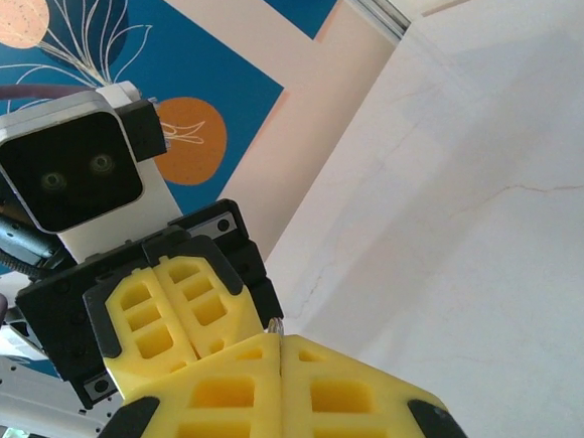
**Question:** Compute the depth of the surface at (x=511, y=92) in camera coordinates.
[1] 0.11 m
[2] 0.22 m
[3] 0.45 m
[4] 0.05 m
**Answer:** 3

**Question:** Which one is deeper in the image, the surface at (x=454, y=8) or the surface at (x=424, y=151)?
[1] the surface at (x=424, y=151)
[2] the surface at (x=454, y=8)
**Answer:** 2

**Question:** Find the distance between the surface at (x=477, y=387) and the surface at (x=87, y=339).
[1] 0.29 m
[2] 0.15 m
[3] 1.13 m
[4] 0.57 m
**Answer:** 1

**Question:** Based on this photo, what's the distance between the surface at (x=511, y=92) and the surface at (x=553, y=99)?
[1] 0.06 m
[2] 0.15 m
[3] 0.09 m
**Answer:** 1

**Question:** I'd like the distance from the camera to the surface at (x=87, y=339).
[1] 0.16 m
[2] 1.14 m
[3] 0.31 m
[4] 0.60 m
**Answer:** 1

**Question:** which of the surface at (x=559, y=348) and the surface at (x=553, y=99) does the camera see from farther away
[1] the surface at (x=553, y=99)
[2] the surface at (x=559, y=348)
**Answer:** 1

